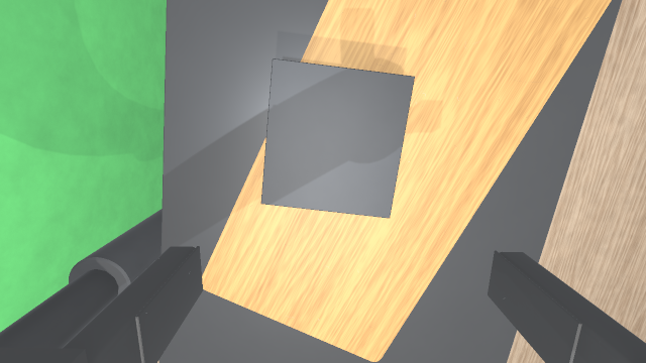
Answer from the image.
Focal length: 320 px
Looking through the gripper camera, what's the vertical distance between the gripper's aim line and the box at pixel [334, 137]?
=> 0.9 inches up.
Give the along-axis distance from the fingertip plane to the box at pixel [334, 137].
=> Around 9.9 inches.
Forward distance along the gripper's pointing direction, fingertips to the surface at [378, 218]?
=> Around 12.7 inches.
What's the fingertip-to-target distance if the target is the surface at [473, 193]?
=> Around 15.2 inches.
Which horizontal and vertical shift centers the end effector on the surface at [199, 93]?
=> 6.7 inches left, 2.9 inches up.
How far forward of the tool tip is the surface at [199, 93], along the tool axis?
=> Around 12.8 inches.
